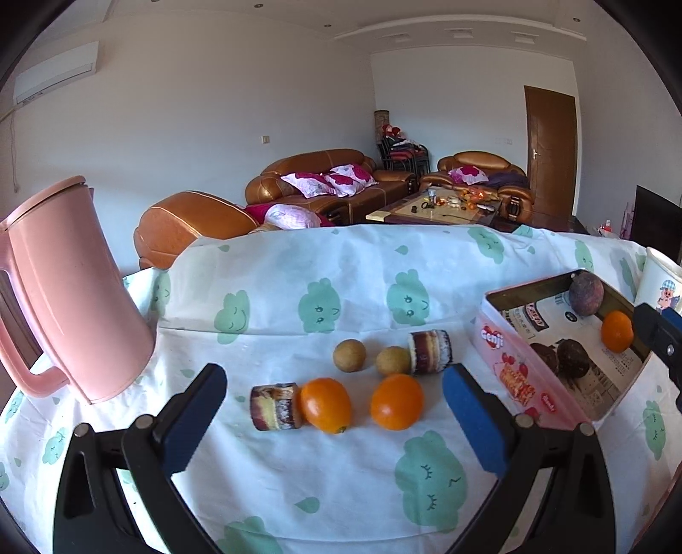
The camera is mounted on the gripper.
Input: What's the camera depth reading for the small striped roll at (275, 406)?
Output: Close to 15.1 cm.
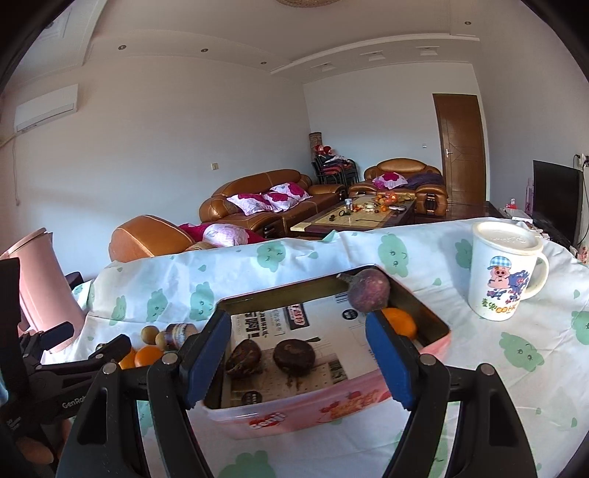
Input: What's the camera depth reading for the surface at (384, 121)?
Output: Close to 346.3 cm.
